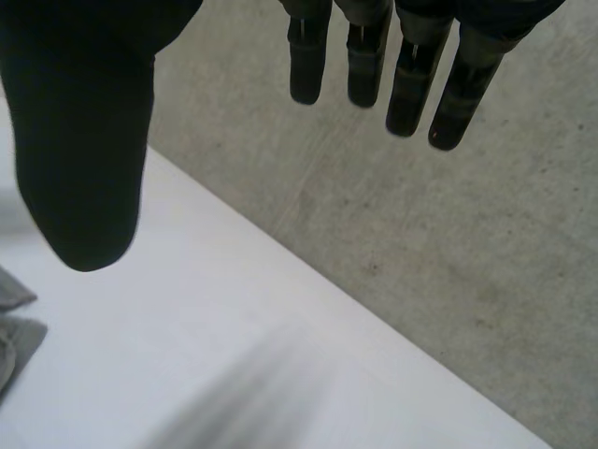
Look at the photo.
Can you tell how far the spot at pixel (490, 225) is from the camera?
61.4 centimetres
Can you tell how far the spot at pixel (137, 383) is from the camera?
34.3 centimetres
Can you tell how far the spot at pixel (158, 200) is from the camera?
67.0 centimetres
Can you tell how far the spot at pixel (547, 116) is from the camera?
56.0 centimetres
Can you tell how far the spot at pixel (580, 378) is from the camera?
59.1 centimetres
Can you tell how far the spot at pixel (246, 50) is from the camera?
75.1 centimetres
